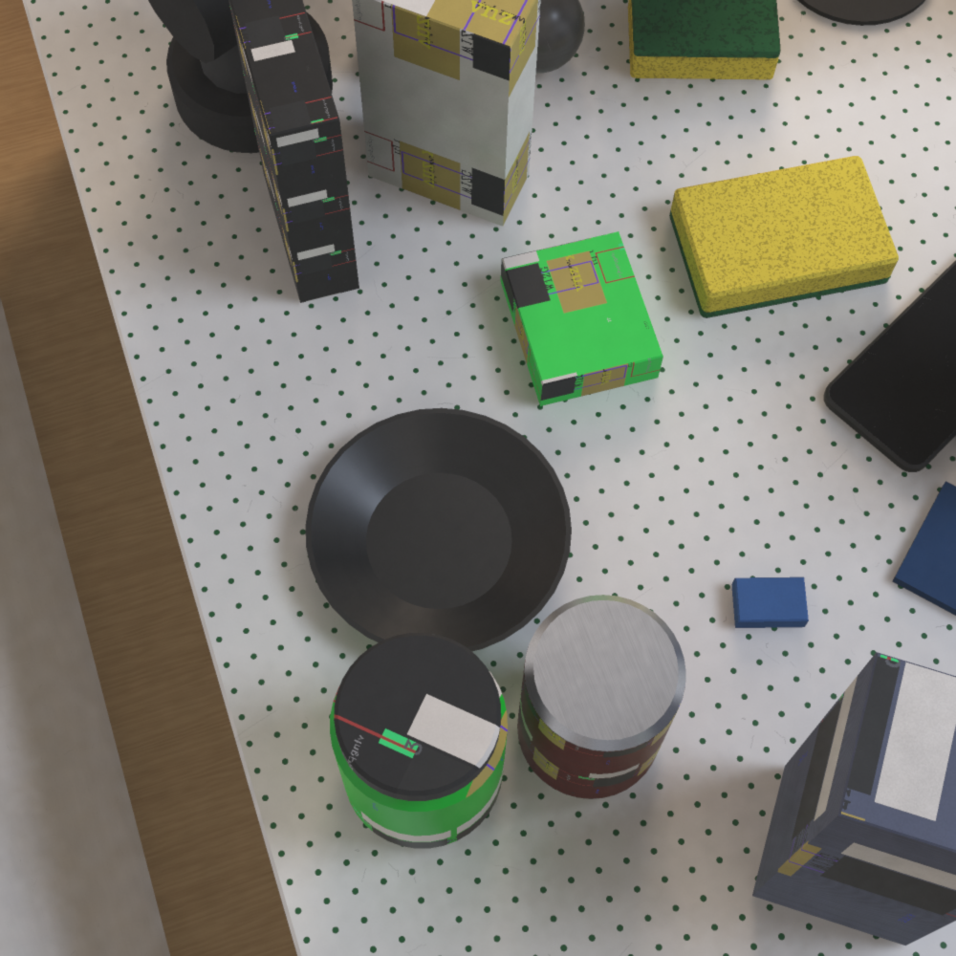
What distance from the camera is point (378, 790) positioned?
711mm

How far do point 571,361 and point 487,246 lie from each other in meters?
0.10

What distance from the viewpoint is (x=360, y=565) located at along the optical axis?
0.86m

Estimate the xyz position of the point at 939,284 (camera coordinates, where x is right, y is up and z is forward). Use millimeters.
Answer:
(267, 112, 928)

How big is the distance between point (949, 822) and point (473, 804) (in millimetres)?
226

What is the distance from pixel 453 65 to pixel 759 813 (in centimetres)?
41.4

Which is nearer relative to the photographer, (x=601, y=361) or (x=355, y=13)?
(x=355, y=13)

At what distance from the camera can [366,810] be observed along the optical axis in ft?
2.48

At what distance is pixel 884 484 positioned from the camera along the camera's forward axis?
2.912 feet

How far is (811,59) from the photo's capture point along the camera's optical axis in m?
1.00

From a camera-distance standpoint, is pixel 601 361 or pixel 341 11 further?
pixel 341 11

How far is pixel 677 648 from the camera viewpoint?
73.6 cm

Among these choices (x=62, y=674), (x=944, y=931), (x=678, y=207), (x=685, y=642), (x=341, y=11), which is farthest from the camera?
(x=62, y=674)

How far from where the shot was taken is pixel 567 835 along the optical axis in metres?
0.81

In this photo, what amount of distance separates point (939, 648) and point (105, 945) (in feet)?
1.94

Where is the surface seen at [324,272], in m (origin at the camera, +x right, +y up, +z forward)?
(-0.087, 0.116, 0.906)

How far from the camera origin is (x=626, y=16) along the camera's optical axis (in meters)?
1.01
